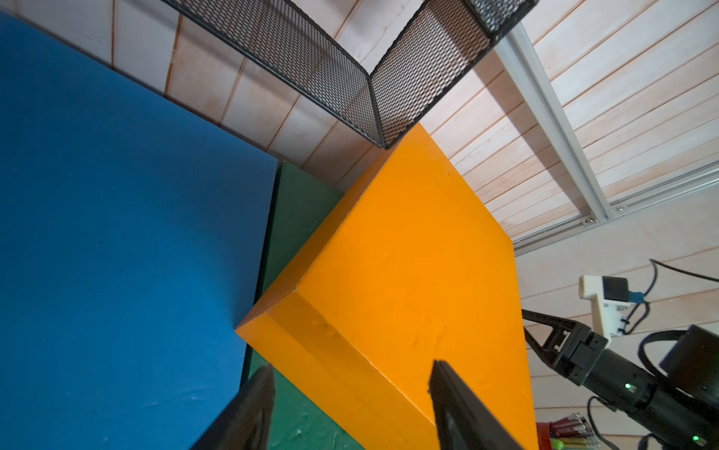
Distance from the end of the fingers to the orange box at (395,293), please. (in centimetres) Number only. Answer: 9.2
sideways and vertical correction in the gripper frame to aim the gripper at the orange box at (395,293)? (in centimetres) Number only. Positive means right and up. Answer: (3.0, -3.2)
